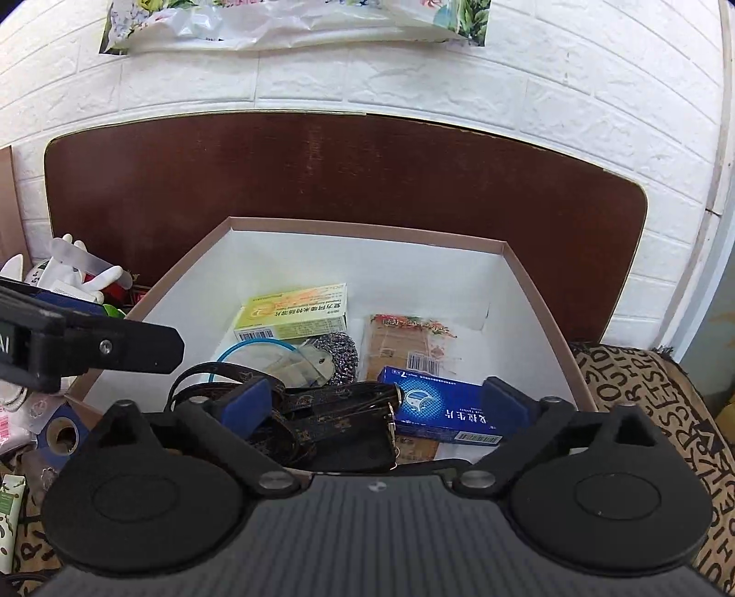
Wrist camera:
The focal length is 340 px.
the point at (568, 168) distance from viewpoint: 318mm
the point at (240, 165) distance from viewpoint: 327mm
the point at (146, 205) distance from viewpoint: 346mm
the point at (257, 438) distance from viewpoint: 184mm
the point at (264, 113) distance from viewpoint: 302mm
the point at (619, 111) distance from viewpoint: 314mm
